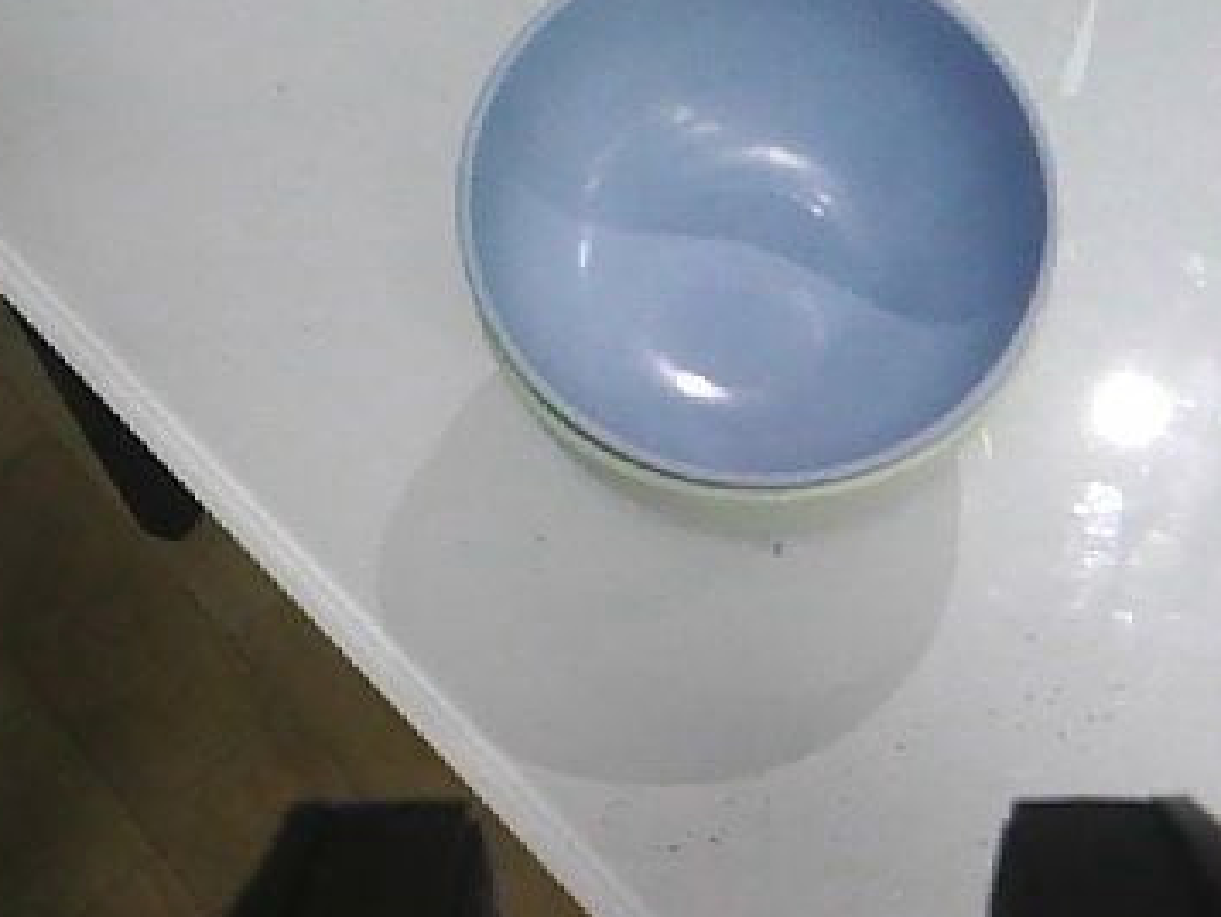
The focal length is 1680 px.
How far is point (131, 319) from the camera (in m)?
0.453
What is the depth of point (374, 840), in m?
0.105
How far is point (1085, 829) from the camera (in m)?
0.108
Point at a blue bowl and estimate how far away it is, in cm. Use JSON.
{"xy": [757, 186], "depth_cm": 43.9}
